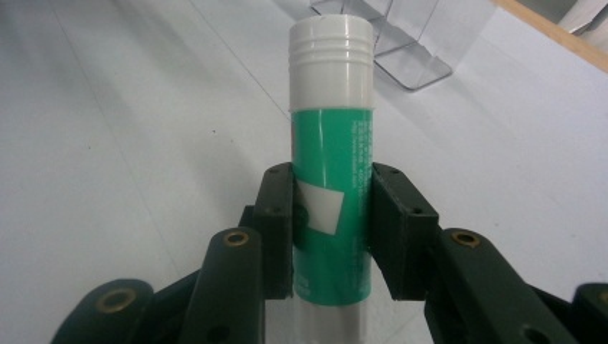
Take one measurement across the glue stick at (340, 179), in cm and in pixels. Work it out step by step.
Real span ≈ 2.2 cm
Edge pixels: (296, 179), (369, 179)
Apparent span = 369 - 296 = 73 px
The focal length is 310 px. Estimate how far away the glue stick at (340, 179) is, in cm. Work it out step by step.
Depth = focal length × real span / apparent span = 310 × 2.2 / 73 = 9.3 cm
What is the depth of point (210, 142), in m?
0.17
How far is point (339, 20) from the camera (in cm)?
8.6
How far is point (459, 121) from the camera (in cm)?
21.7
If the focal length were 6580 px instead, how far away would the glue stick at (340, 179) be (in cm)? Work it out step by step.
Depth = focal length × real span / apparent span = 6580 × 2.2 / 73 = 198.3 cm
